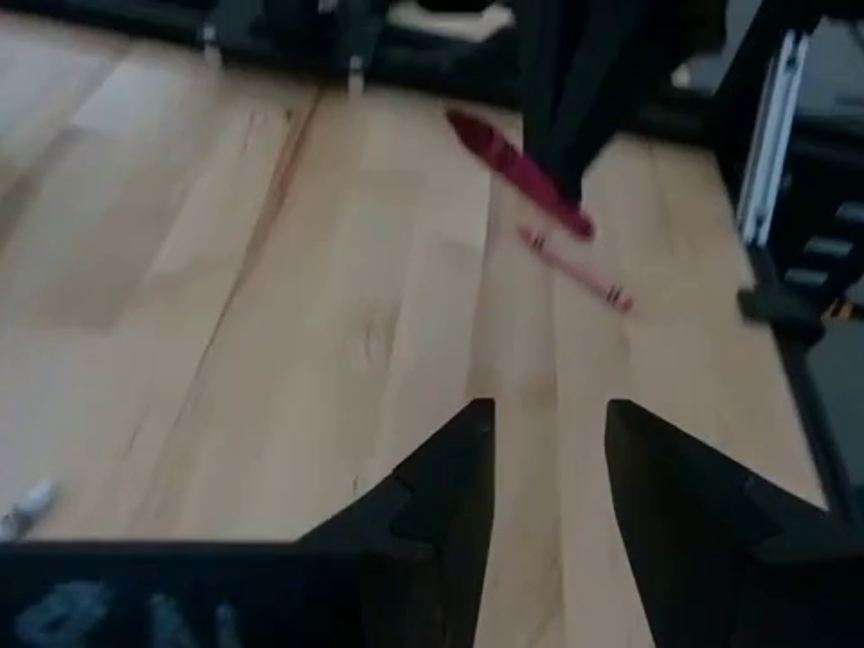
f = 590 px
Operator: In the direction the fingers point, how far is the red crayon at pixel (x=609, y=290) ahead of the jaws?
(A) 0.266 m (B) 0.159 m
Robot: (A) 0.266 m
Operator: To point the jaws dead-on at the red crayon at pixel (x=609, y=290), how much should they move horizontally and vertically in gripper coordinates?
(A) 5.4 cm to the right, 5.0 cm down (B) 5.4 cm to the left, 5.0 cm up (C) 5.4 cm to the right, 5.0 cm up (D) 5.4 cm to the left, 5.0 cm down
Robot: (A) 5.4 cm to the right, 5.0 cm down
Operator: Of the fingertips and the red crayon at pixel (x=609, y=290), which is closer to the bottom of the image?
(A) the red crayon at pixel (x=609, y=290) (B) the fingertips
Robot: (B) the fingertips
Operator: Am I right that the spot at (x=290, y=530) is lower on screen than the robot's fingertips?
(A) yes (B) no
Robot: (A) yes
